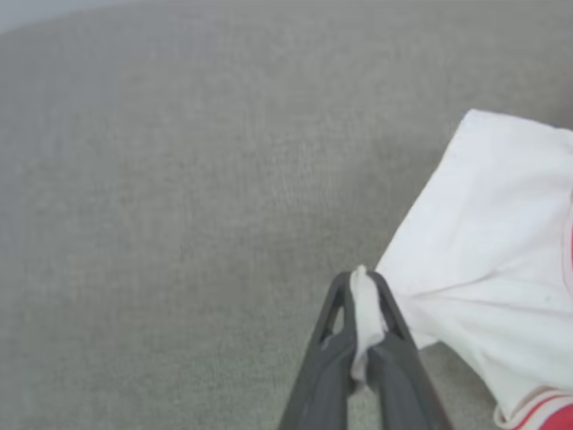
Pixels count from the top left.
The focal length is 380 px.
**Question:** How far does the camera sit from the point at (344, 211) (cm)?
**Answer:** 23.3

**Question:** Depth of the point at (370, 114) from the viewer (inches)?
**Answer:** 10.3

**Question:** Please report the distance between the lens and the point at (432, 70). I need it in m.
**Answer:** 0.274

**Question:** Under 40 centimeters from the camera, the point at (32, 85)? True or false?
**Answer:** True.

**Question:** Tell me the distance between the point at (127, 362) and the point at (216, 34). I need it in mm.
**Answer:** 242

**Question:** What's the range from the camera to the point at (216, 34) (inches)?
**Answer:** 12.2

